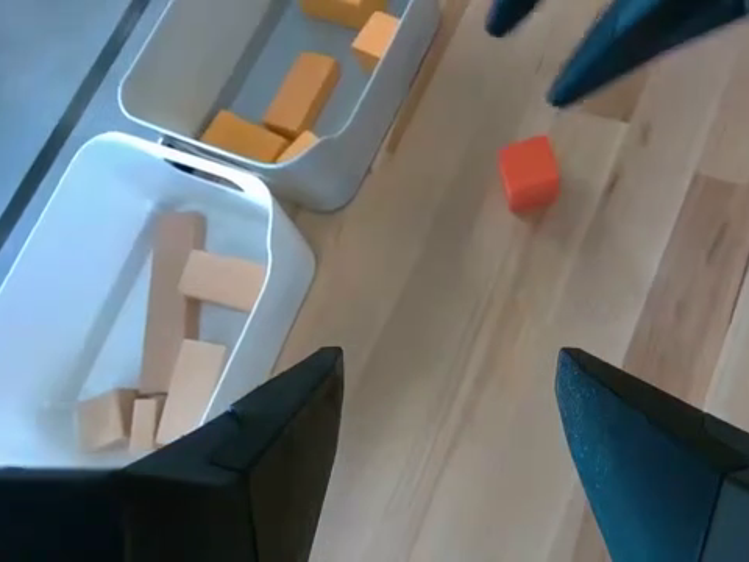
From the white bin at pixel [223, 47], is the red block at pixel [528, 164] down or up in the frame?
down
Keeping the camera still, which direction would the red block at pixel [528, 164] have to move to be centred left-to-right in the image? Answer left or right.
left
Which way across the photo must the red block at pixel [528, 164] be dragged so that it reaches the white bin at pixel [223, 47]? Answer right or left.
left
Does the red block at pixel [528, 164] measure more than 0.016 m in width? (yes/no)
yes
